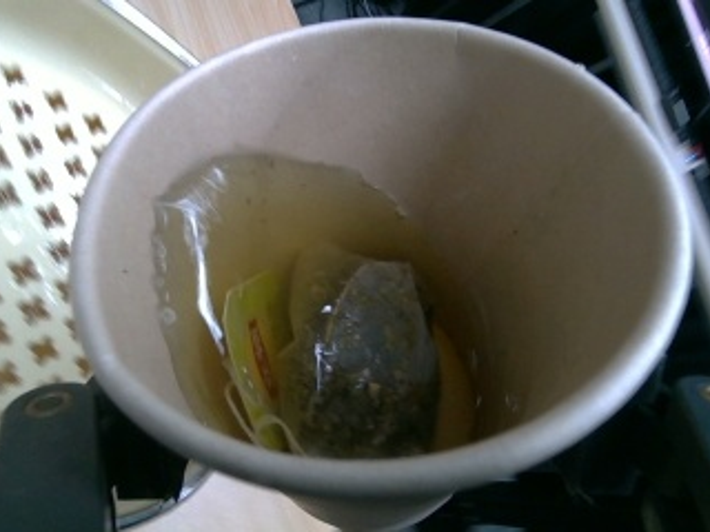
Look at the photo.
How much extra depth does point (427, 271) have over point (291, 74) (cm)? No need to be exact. Approximately 4 centimetres.
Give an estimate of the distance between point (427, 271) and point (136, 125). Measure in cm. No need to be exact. Approximately 8 centimetres.
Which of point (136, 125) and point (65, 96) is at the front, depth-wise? Point (136, 125).
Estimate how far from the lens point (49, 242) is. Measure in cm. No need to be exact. Approximately 13 centimetres.
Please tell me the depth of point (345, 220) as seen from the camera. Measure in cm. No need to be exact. Approximately 13 centimetres.
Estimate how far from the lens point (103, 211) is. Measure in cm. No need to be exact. Approximately 7 centimetres.
